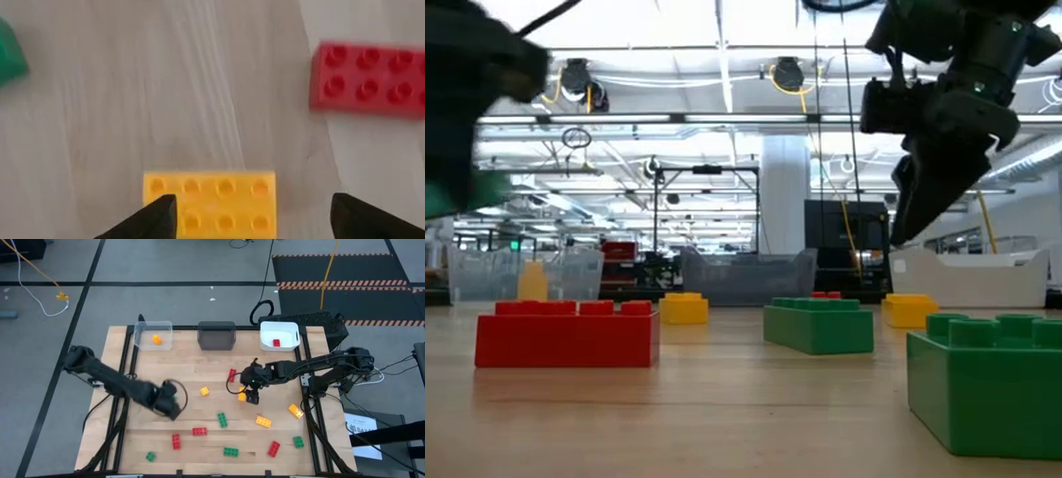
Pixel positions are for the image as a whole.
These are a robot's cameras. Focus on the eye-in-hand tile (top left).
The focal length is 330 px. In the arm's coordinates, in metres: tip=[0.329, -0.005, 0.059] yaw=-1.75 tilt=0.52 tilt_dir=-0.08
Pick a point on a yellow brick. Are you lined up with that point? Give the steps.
Yellow brick: at (211, 207)
Going straight down, the gripper lands at: (247, 206)
Error right in the picture ≈ -0.016 m
Error up in the picture ≈ -0.001 m
Picture right, in the arm's axes = (cos(yaw), sin(yaw)) = (cos(-1.75), sin(-1.75)) = (-0.178, -0.984)
Picture up, in the arm's axes = (-sin(yaw), cos(yaw)) = (0.984, -0.178)
Move = error right × picture right + error up × picture up = -0.016 × (-0.178, -0.984) + (-0.001) × (0.984, -0.178) = (0.002, 0.016) m
Goal = tip + move = (0.329, -0.005) + (0.002, 0.016) = (0.331, 0.011) m
Length of the move = √(0.002² + 0.016²) = 0.016 m
Lined up (within 0.02 m)? 0.016 < 0.02, so yes
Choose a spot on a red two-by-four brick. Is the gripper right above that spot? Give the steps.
Red two-by-four brick: at (379, 79)
Going straight down, the gripper lands at: (247, 206)
Error right in the picture ≈ 0.065 m
Error up in the picture ≈ 0.061 m
Picture right, in the arm's axes = (cos(yaw), sin(yaw)) = (cos(-1.75), sin(-1.75)) = (-0.178, -0.984)
Picture up, in the arm's axes = (-sin(yaw), cos(yaw)) = (0.984, -0.178)
Move = error right × picture right + error up × picture up = 0.065 × (-0.178, -0.984) + 0.061 × (0.984, -0.178) = (0.048, -0.075) m
Goal = tip + move = (0.329, -0.005) + (0.048, -0.075) = (0.377, -0.080) m
Length of the move = √(0.048² + (-0.075)²) = 0.089 m
Lined up (within 0.02 m)? 0.089 ≥ 0.02, so no
